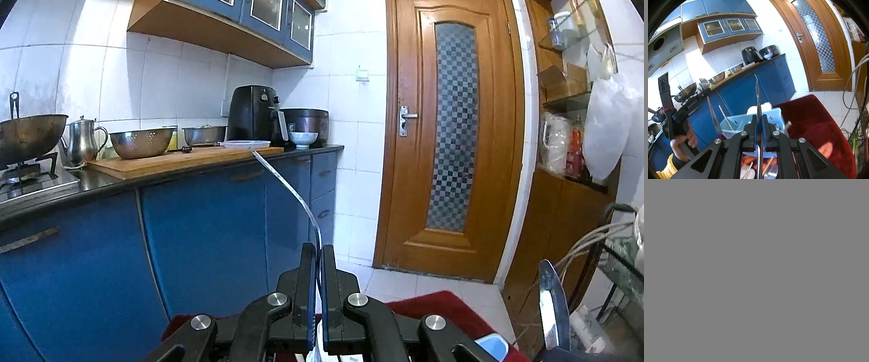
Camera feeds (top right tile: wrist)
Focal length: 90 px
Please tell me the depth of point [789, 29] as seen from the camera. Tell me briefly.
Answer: Measured from the camera, point [789, 29] is 0.987 m away.
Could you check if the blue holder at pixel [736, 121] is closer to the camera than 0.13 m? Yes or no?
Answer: No
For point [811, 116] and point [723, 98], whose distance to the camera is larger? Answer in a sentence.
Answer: When point [811, 116] and point [723, 98] are compared by camera distance, the farther is point [723, 98].
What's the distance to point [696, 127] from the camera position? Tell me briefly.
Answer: Looking through the camera, point [696, 127] is about 0.528 m away.
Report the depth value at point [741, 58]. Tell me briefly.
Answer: The distance between the lens and point [741, 58] is 1.375 m.
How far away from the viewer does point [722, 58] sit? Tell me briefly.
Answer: The scene depth at point [722, 58] is 1.154 m.
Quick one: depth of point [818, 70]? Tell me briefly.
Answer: Point [818, 70] lies at roughly 1.079 m from the camera.
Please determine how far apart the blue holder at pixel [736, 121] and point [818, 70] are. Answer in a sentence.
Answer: The straight-line distance between the blue holder at pixel [736, 121] and point [818, 70] is 1.416 m.
